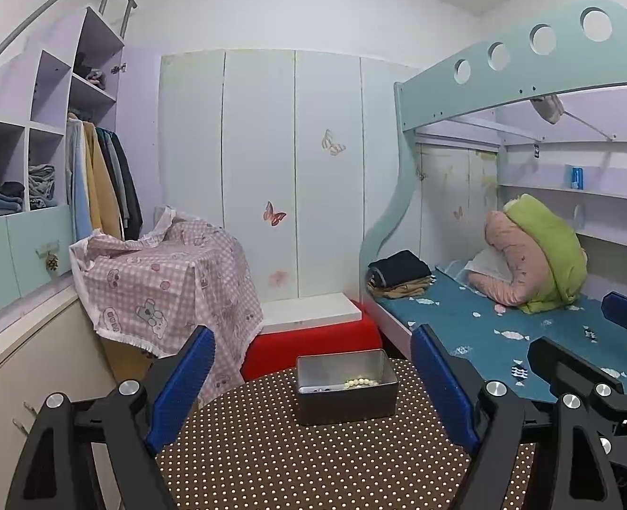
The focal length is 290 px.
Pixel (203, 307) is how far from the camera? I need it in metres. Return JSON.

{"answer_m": 0.82}

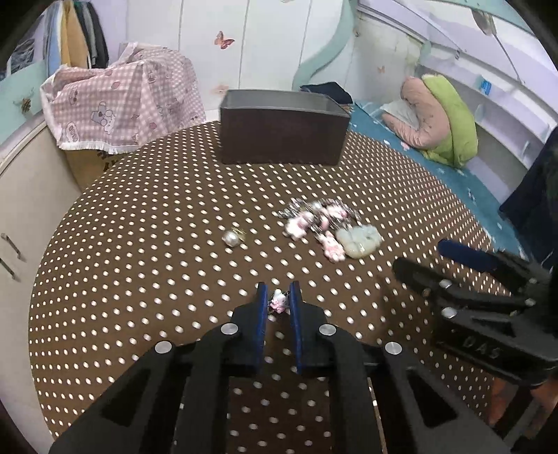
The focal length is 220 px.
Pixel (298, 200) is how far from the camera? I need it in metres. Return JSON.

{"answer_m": 0.20}

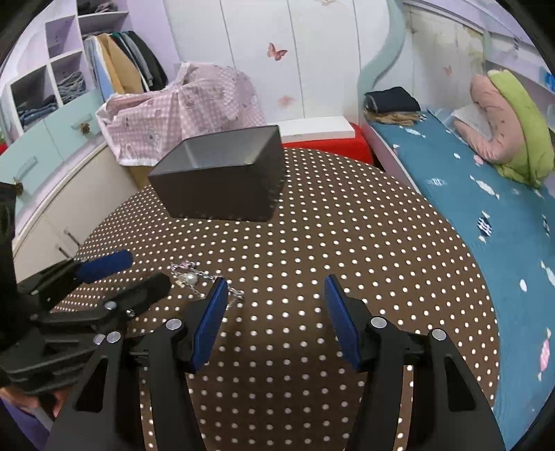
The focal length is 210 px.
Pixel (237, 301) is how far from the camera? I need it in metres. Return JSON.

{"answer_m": 0.16}

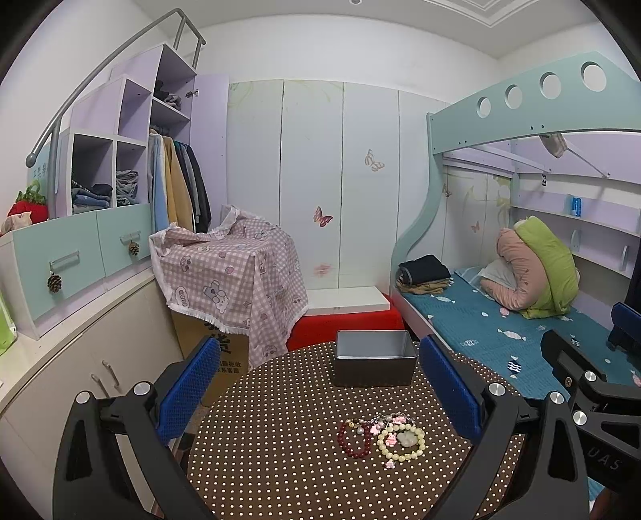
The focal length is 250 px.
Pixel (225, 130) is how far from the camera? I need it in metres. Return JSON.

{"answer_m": 1.33}

